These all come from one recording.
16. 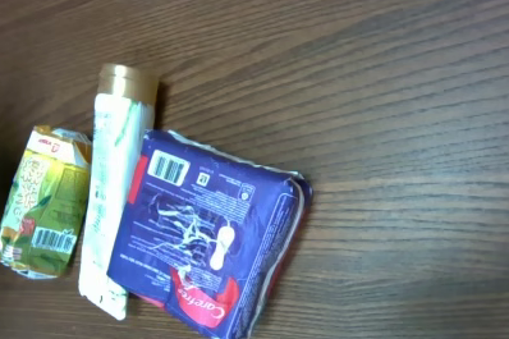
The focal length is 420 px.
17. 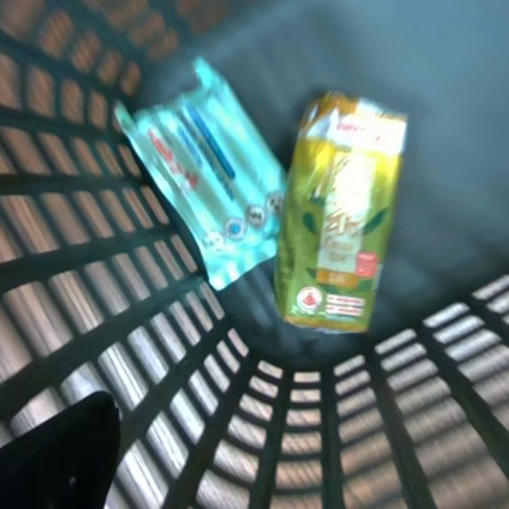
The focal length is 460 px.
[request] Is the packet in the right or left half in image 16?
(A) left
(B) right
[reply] (A) left
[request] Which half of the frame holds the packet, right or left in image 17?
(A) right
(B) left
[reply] (A) right
